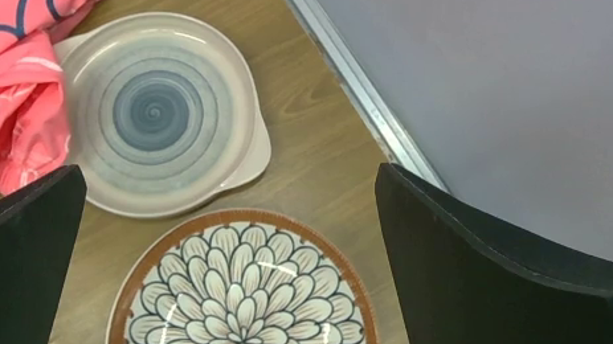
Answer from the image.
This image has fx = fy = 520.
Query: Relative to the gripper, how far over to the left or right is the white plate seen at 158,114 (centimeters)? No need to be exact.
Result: Something like 7 cm left.
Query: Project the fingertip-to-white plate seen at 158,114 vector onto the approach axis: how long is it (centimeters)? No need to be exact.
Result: Looks like 22 cm.
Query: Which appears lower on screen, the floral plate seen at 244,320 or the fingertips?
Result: The floral plate seen at 244,320 is lower in the shot.
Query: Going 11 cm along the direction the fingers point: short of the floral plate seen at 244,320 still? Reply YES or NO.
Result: NO.
